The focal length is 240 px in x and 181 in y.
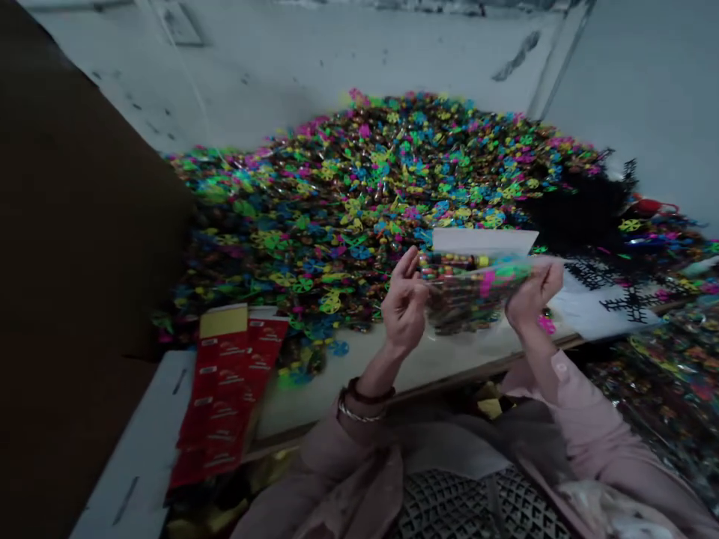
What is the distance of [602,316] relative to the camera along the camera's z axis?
433mm

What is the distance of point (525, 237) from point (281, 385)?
54.8cm

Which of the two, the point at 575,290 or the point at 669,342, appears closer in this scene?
the point at 669,342

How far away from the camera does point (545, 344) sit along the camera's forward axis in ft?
0.777

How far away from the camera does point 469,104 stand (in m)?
0.817

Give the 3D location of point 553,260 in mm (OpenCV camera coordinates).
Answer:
(221, -13, 224)

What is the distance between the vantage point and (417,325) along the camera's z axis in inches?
10.22

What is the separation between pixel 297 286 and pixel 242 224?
0.318m

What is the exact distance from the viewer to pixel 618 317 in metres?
0.418

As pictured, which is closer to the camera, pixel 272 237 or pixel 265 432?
pixel 265 432

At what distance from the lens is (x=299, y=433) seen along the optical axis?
382 millimetres

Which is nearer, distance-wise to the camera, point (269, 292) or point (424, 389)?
point (424, 389)

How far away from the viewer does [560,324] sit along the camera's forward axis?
44.7 centimetres

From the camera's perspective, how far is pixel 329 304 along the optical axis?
20.30 inches

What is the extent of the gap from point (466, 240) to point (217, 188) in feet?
2.888

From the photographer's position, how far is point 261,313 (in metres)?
0.600

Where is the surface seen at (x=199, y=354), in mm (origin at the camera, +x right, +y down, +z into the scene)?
(-290, 218, 586)

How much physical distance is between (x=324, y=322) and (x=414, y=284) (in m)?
0.384

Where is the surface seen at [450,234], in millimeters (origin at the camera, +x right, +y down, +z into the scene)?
(96, -50, 241)

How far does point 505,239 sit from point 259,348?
533 mm

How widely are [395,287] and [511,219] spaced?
63.3 cm
